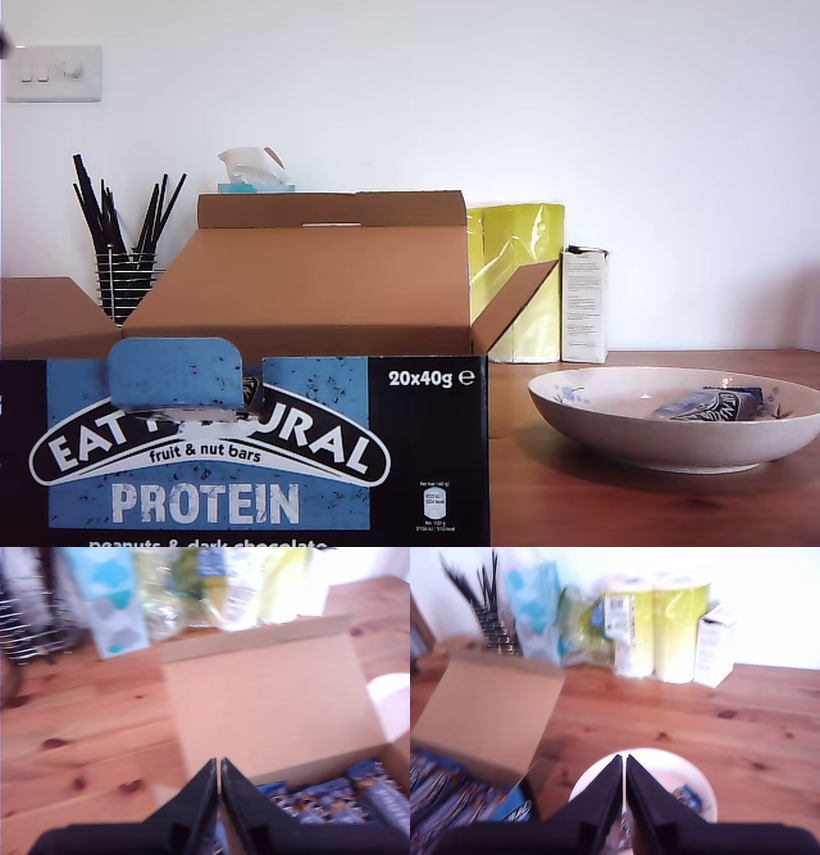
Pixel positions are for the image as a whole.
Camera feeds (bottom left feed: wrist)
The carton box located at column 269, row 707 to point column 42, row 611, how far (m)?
0.508 m
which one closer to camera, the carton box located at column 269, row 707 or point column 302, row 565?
the carton box located at column 269, row 707
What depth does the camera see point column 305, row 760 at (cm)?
30.3 cm
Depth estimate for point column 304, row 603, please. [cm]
68.1 cm
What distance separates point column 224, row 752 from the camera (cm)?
29.3 cm
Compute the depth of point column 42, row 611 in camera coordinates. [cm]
57.5 cm
